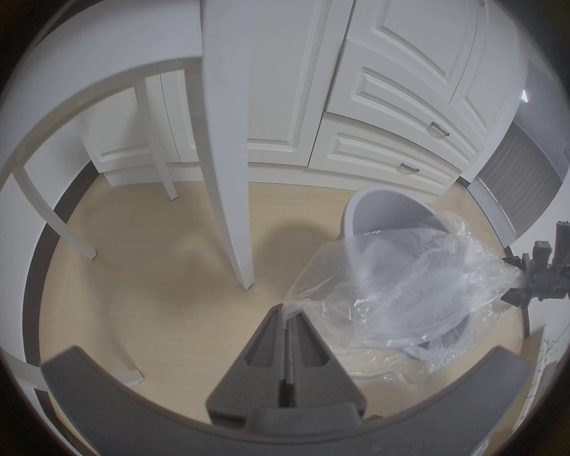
camera depth of pixel column 336, row 120 (centimeters): 34.3
lens-to-pixel column 319, row 214 distance (centimeters): 47.8
greater camera distance (pixel column 160, row 263, pixel column 290, row 131): pixel column 290, row 131
proximity winner pixel column 254, row 168 vs pixel column 202, row 138: pixel column 202, row 138
pixel column 168, row 299 observed depth (centimeters): 26.7
